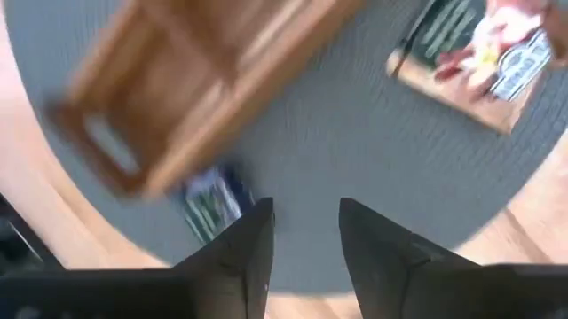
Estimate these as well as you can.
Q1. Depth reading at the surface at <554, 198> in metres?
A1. 0.163 metres

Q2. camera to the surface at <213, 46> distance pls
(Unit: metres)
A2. 0.167 metres

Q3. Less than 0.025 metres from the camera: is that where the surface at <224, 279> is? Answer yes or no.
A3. No

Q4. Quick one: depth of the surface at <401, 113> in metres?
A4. 0.169 metres

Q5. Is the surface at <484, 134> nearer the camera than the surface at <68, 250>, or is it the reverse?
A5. The surface at <484, 134>

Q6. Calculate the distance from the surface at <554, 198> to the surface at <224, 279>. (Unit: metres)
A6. 0.203 metres

